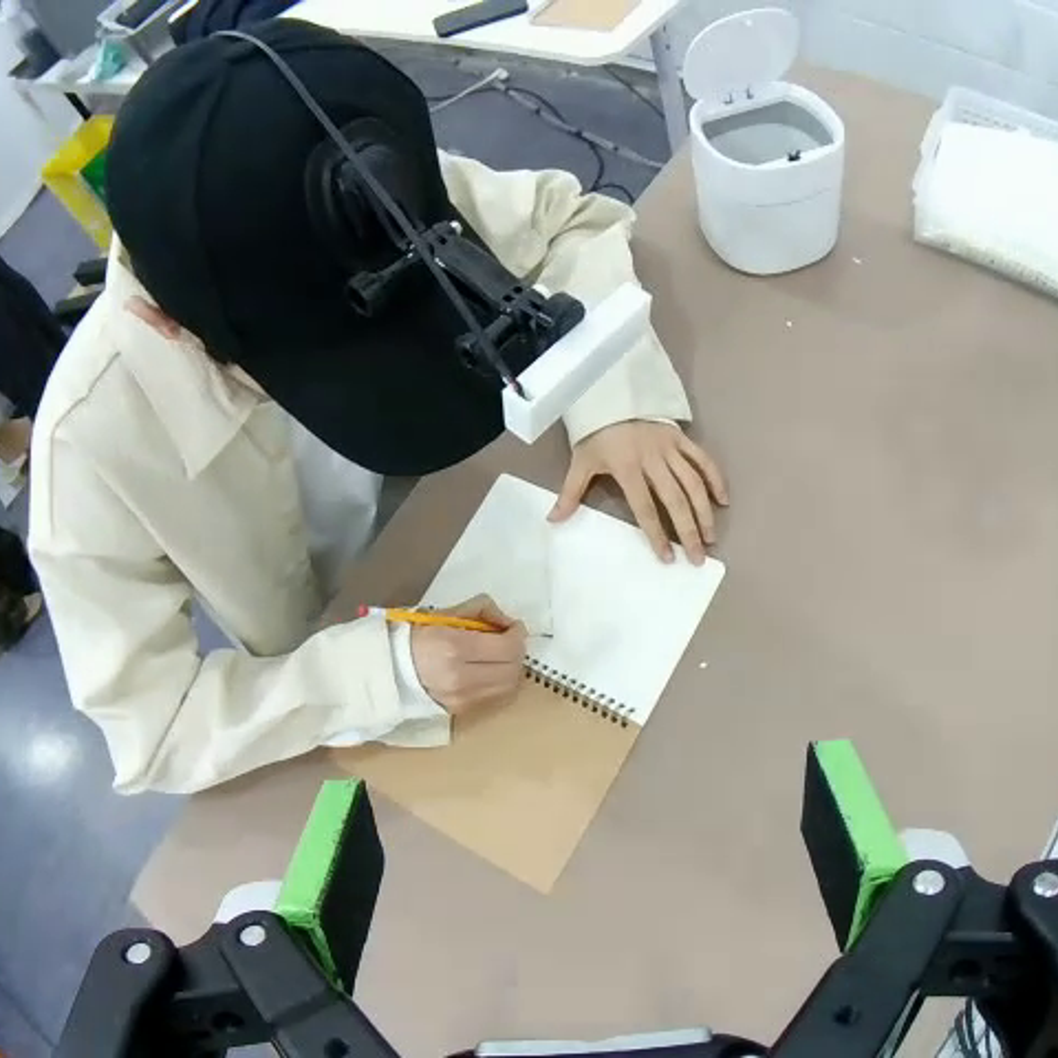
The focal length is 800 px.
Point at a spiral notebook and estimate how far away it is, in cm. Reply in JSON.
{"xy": [514, 787], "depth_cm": 57.0}
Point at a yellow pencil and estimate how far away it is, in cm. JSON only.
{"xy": [393, 616], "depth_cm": 57.3}
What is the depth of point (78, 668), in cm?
54.3
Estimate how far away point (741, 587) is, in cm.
59.4
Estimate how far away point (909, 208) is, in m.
0.709
